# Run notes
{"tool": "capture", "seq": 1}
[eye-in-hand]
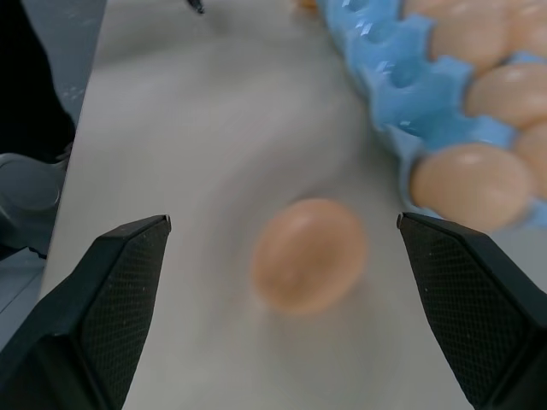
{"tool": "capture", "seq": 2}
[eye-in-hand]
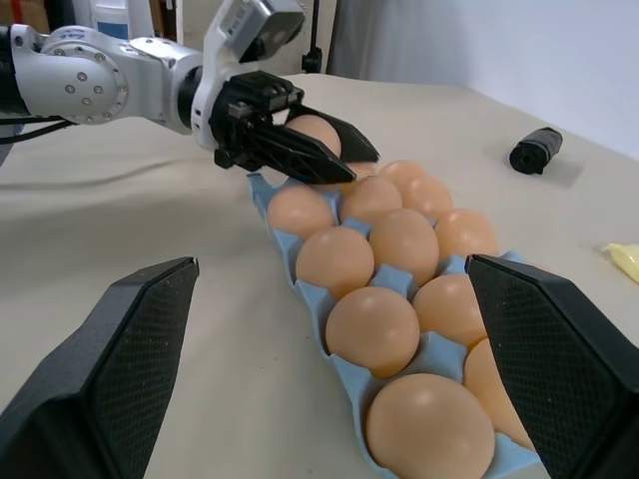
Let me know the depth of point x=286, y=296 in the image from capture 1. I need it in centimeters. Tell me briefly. 14.8 centimeters.
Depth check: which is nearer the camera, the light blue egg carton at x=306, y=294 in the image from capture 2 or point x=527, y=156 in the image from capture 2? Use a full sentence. The closer one is the light blue egg carton at x=306, y=294 in the image from capture 2.
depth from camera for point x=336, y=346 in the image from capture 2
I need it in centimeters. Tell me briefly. 18.1 centimeters from the camera.
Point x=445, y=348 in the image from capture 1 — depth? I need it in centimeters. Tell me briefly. Estimated at 7.7 centimeters.
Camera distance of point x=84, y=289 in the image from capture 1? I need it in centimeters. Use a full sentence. Point x=84, y=289 in the image from capture 1 sits about 6.0 centimeters away.
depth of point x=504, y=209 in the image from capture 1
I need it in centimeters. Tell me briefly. Estimated at 14.1 centimeters.
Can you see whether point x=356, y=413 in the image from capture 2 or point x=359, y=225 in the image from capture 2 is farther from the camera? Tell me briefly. Looks like point x=359, y=225 in the image from capture 2.
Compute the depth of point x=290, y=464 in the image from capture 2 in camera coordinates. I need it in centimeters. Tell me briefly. Looks like 16.6 centimeters.
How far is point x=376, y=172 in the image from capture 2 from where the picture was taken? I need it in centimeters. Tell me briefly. I'd say 31.3 centimeters.
